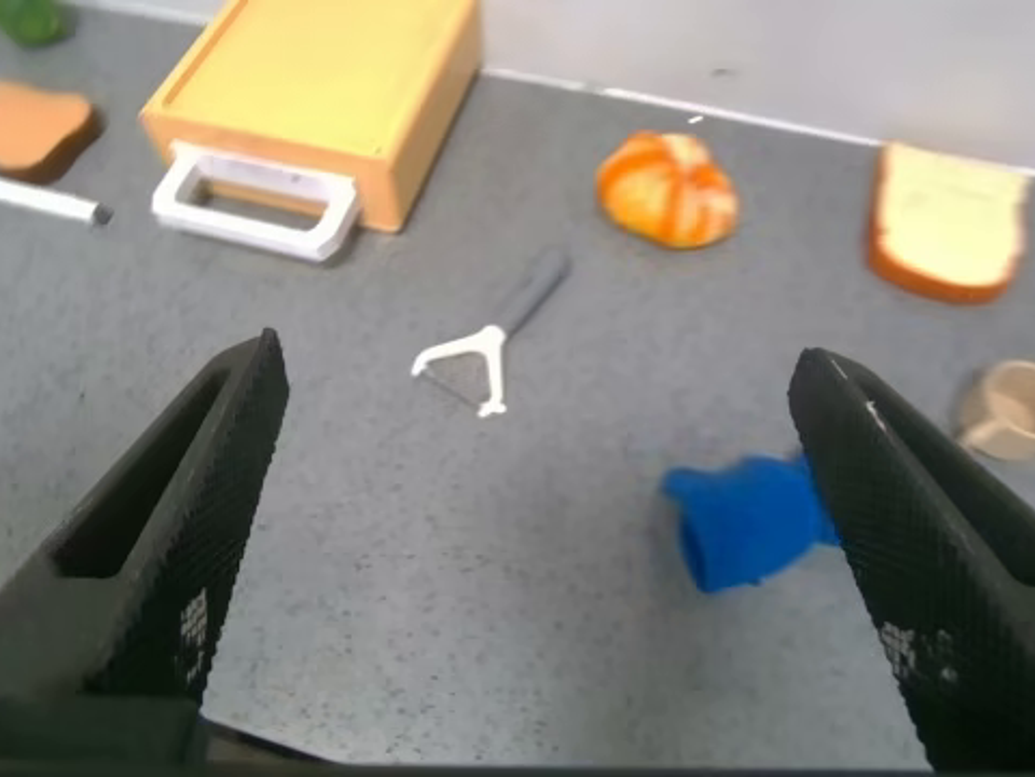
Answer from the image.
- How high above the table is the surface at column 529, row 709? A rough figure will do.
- 0.00 m
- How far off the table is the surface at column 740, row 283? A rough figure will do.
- 0.00 m
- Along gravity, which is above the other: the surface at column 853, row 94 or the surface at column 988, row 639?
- The surface at column 988, row 639
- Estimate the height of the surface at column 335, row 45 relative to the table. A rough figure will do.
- 0.08 m
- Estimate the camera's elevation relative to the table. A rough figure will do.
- 0.42 m
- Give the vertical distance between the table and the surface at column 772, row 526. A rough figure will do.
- 0.05 m
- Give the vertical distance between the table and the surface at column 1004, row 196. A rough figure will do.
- 0.02 m
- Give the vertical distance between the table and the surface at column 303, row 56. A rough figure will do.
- 0.08 m
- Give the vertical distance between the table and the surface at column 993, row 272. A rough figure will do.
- 0.02 m
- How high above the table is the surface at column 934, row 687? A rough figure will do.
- 0.33 m
